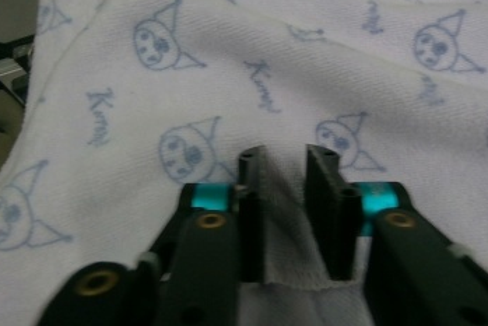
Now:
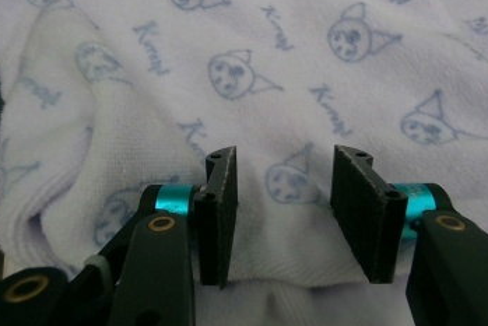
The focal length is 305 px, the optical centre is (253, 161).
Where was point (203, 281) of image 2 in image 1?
on the gripper
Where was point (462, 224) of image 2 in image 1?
on the gripper
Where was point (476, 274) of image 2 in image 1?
on the gripper
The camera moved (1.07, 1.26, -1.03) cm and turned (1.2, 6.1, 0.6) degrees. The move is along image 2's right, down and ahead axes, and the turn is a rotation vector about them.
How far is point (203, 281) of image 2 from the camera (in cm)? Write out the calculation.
Same point in image 1: it moves with the camera, so can't triangulate
Depth ≈ 7.9 cm
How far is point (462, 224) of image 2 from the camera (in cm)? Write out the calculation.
Same point in image 1: it moves with the camera, so can't triangulate
Depth ≈ 6.9 cm
